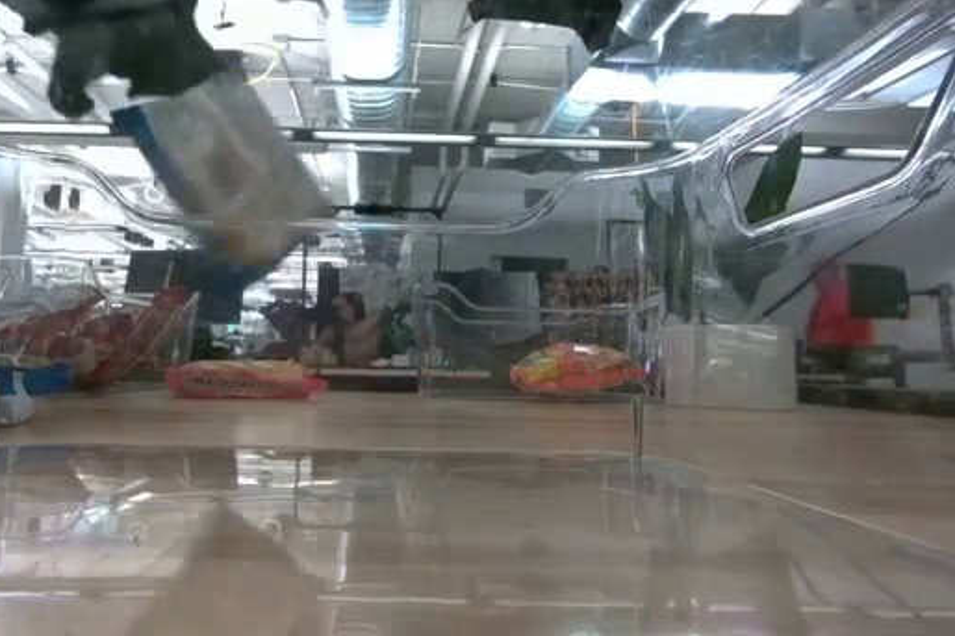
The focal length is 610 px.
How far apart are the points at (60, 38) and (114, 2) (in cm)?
6.5
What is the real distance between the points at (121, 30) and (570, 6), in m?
0.274
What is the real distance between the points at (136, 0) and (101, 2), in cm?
5.0
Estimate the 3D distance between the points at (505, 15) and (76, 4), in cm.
27.4
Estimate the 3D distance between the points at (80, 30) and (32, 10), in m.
0.090
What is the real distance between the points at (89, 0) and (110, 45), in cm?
7.1
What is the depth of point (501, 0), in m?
0.384
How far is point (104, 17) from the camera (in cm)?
35.7
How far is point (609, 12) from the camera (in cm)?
39.6
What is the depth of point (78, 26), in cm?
33.9
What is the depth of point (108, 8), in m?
0.385
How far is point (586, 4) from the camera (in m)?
0.409
